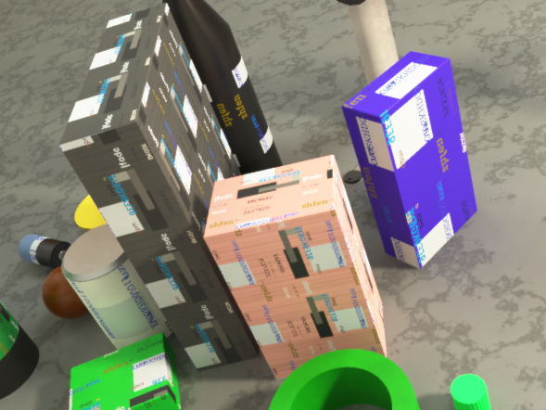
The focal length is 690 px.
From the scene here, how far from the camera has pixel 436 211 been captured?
0.625 meters

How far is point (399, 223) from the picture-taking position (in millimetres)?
613

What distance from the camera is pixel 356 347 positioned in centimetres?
56.0

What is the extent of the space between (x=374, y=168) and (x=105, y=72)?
0.233 metres

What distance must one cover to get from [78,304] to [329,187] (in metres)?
0.343

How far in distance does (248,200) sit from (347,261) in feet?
0.276

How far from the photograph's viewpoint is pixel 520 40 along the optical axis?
886 mm

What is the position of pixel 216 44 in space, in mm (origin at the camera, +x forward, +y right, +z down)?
(708, -58, -165)

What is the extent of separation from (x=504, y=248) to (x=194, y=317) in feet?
0.936

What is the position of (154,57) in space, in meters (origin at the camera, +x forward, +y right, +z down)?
(0.548, -0.094, -0.117)

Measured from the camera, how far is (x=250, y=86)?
76.4 centimetres

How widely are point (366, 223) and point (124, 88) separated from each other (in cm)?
30.3

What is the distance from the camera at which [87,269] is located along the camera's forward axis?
611mm

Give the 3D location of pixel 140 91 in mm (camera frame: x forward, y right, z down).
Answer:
(501, -95, -82)

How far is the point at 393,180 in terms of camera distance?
0.577 m

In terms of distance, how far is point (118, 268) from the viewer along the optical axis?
0.608 metres

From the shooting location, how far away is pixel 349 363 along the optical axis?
522mm
